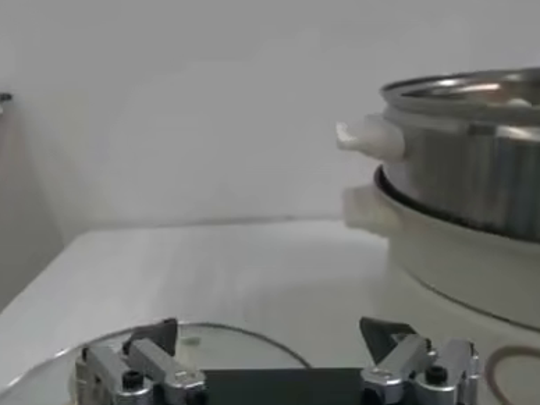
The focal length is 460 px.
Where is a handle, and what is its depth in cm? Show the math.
Position in the image: (370, 137)
Endpoints: (336, 137), (402, 137)
Size in pixels = 402 - 336 = 66 px
True size ≈ 4.7 cm
Distance from the camera = focal length * true size / size in pixels = 460 * 4.7 / 66 = 32.8 cm
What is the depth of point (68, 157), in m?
0.739
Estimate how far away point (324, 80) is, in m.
0.662
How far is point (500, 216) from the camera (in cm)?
25.8
